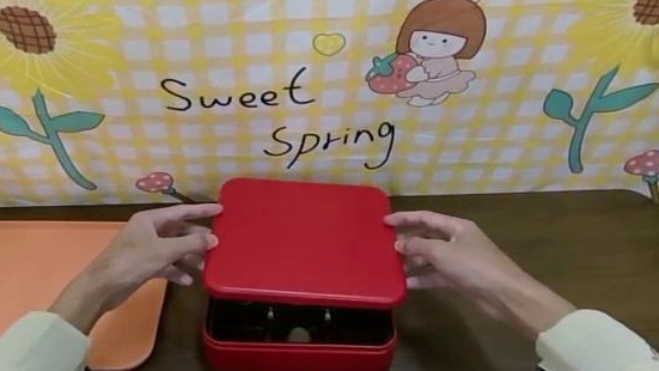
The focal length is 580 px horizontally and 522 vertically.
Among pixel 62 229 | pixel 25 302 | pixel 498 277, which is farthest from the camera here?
pixel 62 229

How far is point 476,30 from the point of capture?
0.605m

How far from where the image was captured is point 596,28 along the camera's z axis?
626 millimetres

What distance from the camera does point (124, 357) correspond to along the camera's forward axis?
57.7 centimetres

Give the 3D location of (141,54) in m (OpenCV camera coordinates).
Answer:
(-0.183, -0.142, 0.548)

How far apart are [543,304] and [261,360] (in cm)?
25.7

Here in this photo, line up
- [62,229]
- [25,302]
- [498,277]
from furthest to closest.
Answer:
[62,229] → [25,302] → [498,277]

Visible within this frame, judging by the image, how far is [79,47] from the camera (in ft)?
1.764

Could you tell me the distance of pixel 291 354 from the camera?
55.7cm

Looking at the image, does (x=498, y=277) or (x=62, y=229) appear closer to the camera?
(x=498, y=277)

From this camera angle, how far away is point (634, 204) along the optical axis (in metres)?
0.821

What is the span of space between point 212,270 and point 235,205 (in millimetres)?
100

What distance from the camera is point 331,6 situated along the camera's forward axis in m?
0.545

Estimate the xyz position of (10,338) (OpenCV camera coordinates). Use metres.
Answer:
(-0.226, 0.121, 0.398)

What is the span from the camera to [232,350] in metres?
0.546

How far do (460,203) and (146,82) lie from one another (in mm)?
565

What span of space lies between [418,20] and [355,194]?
0.211 metres

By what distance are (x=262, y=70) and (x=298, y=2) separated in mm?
88

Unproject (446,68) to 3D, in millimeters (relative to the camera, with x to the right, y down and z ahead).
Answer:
(125, -140, 639)

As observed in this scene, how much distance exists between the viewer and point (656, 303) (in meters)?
0.673

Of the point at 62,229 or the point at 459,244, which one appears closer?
the point at 459,244

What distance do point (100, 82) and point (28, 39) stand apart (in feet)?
0.267
